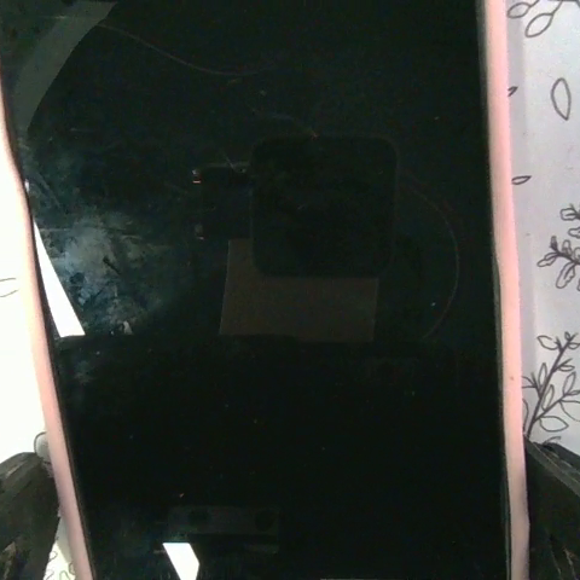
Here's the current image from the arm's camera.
Query: The phone at (272,302): how do the jaws need to move on all three axes to get there?
Result: left 3 mm, up 32 mm and forward 8 mm
